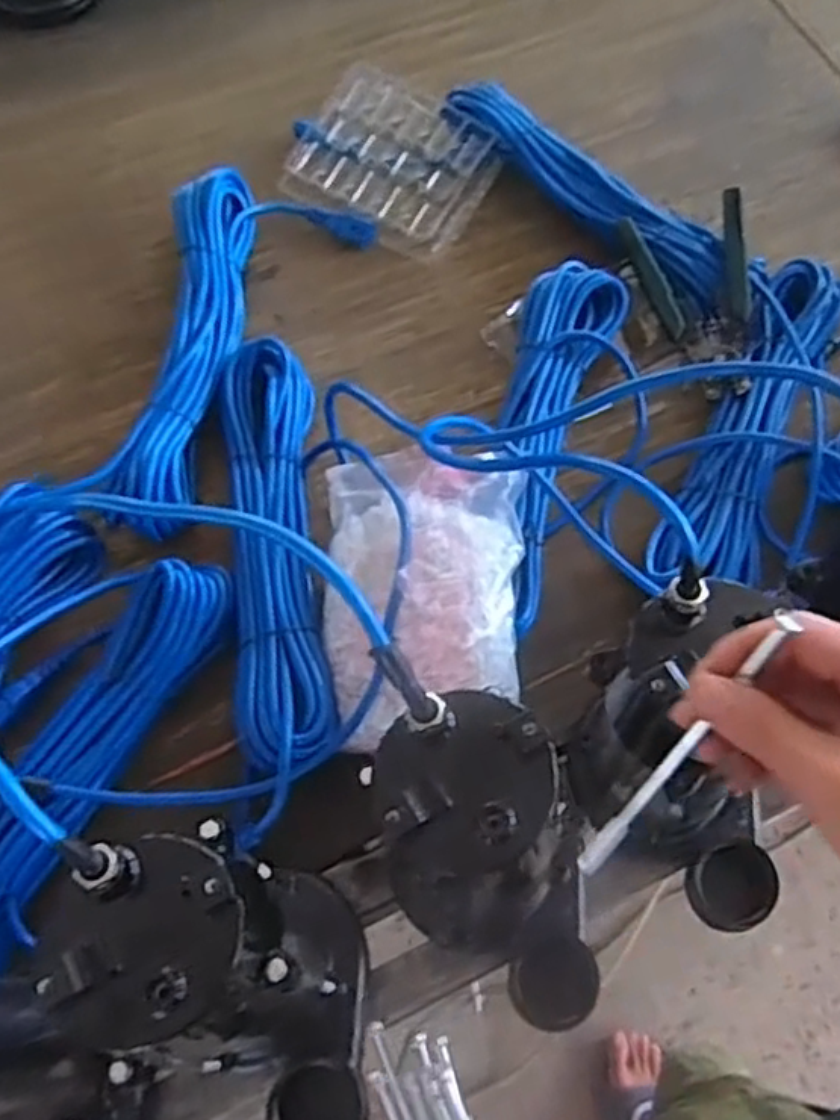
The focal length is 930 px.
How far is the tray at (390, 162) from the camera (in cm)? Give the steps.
Opposite edges: (295, 125), (472, 217)
Physical size ~ 18.4 cm
Apparent size = sqrt((472 - 295)**2 + (217 - 125)**2) = 199 px
Depth = focal length * physical size / apparent size = 930 * 18.4 / 199 = 86.0 cm
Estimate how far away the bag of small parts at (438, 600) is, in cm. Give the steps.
Opposite edges: (378, 456), (375, 750)
Physical size ~ 20.3 cm
Apparent size = sqrt((378 - 375)**2 + (750 - 456)**2) = 294 px
Depth = focal length * physical size / apparent size = 930 * 20.3 / 294 = 64.2 cm
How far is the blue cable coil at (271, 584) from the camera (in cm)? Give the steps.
Opposite edges: (263, 337), (291, 763)
Physical size ~ 31.2 cm
Apparent size = sqrt((291 - 263)**2 + (763 - 337)**2) = 427 px
Depth = focal length * physical size / apparent size = 930 * 31.2 / 427 = 68.0 cm
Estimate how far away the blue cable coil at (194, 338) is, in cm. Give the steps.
Opposite edges: (232, 167), (151, 501)
Physical size ~ 28.1 cm
Apparent size = sqrt((232 - 151)**2 + (501 - 167)**2) = 344 px
Depth = focal length * physical size / apparent size = 930 * 28.1 / 344 = 76.0 cm
